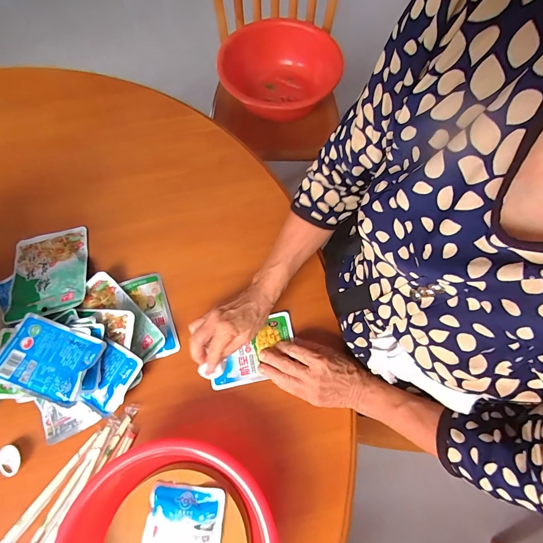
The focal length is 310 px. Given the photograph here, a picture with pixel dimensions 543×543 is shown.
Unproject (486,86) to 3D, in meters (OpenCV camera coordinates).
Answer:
(0.131, -0.113, 0.191)

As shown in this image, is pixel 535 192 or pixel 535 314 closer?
pixel 535 192

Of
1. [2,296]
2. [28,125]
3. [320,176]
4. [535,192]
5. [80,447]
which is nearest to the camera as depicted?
[535,192]

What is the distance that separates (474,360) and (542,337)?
0.058 metres

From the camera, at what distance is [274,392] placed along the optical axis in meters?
0.442

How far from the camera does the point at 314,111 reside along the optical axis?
96.0cm

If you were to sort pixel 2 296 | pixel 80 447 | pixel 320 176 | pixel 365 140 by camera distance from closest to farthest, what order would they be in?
pixel 365 140 → pixel 320 176 → pixel 80 447 → pixel 2 296

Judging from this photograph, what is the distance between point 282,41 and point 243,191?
2.472ft

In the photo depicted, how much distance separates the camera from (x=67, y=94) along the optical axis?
618 mm

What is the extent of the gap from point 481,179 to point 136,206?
1.642ft

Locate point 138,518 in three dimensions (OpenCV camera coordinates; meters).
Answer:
(-0.159, 0.296, 0.375)

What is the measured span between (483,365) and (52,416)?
512mm

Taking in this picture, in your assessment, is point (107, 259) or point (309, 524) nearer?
point (309, 524)

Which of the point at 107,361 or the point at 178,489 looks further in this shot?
the point at 107,361

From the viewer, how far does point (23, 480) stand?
0.403 meters

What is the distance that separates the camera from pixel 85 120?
1.995 feet

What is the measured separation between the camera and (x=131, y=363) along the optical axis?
1.370 feet

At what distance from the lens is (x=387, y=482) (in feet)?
3.568

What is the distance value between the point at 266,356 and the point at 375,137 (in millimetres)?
305

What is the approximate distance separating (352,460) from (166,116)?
0.651 metres

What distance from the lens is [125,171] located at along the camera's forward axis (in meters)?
0.563

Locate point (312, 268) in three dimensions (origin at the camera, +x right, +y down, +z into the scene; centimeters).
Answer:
(6.4, -0.4, 48.8)

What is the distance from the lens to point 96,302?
0.458 metres
